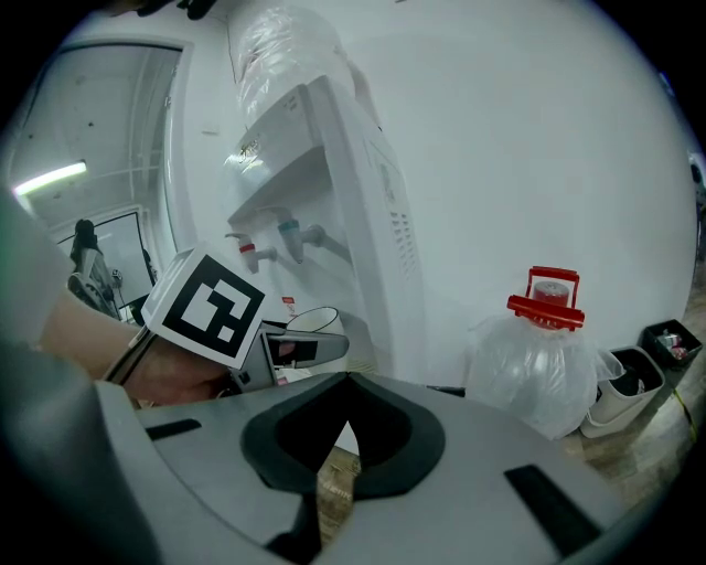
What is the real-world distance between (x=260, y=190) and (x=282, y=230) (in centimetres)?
8.8

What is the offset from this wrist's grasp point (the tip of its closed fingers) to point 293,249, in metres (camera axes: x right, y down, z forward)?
(-0.059, -0.094, 0.078)

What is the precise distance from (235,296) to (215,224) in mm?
625

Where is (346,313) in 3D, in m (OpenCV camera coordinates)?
(-0.007, 0.041, 0.237)

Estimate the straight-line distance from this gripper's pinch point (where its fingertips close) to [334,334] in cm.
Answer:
7.7

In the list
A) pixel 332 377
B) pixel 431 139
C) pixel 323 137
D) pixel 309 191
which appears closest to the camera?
pixel 332 377

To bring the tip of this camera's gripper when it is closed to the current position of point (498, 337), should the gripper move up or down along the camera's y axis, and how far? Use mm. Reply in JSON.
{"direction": "down", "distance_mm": 62}

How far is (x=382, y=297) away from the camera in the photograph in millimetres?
190

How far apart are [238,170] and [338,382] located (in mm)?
310

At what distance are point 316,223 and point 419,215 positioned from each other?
263mm

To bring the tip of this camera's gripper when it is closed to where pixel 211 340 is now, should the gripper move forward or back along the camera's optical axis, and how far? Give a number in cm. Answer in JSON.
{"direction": "back", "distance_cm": 2.1}

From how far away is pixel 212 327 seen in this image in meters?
0.087

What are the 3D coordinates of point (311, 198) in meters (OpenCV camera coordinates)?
(-0.050, -0.109, 0.190)

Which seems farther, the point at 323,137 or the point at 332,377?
the point at 323,137

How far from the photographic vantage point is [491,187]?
0.848 feet

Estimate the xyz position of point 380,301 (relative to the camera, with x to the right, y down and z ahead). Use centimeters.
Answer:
(3.3, 1.9, 19.3)

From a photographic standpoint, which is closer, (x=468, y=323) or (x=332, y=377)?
(x=332, y=377)

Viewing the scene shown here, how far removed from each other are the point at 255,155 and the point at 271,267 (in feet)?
0.598

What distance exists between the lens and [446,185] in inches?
11.93

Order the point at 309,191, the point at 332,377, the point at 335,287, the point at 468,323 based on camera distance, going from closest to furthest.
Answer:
the point at 332,377, the point at 309,191, the point at 335,287, the point at 468,323

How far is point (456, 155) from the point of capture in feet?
0.878

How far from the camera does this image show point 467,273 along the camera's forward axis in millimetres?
344

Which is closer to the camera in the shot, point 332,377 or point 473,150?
point 332,377

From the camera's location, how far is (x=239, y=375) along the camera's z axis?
10.0 cm

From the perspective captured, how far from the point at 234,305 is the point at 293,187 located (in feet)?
0.541

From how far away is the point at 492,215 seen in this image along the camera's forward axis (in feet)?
0.913

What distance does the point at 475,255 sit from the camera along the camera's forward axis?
322 mm
